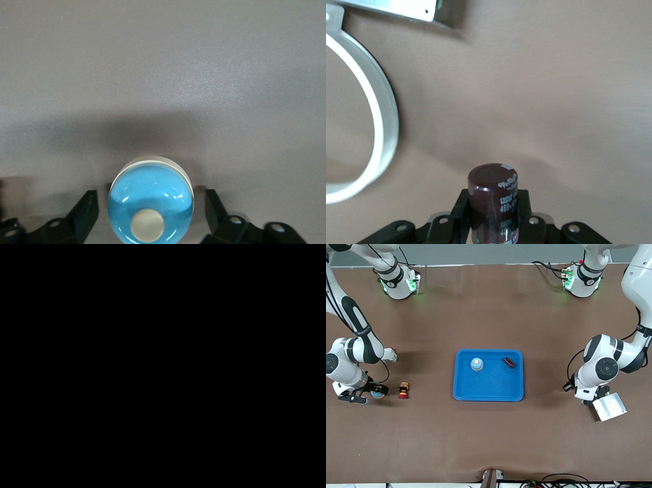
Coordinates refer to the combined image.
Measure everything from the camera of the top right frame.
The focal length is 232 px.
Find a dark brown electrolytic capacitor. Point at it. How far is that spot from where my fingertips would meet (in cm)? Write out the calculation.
Where the fingertips would meet: at (494, 211), depth ~ 16.4 cm
Dark brown electrolytic capacitor: at (492, 207), depth ~ 12.8 cm
Ahead = object depth - fingertip depth = 12.8 - 16.4 = -3.6 cm
Right of the fingertips ~ 0.2 cm
Down from the fingertips ~ -1.6 cm
Distance = sqrt(ahead**2 + right**2 + down**2) = sqrt((-3.6)**2 + 0.2**2 + (-1.6)**2) = 3.9 cm
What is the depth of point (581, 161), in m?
0.20
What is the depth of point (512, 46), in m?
0.18
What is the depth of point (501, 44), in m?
0.18
